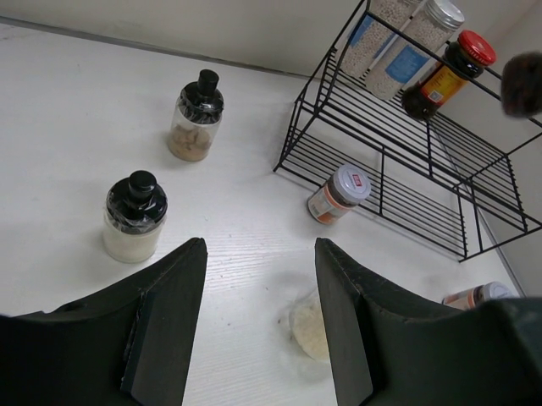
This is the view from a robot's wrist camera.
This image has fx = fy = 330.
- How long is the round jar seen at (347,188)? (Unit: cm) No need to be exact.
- I'd say 11 centimeters.
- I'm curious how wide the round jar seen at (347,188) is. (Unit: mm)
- Looks like 57 millimeters.
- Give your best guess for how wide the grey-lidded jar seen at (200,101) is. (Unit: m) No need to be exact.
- Looks like 0.06 meters.
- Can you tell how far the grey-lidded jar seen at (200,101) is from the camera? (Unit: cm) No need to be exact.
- Roughly 42 centimeters.
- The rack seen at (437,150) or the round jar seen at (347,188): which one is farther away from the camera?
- Looks like the rack.
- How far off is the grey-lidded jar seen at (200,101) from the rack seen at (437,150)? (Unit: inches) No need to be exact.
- Approximately 26 inches.
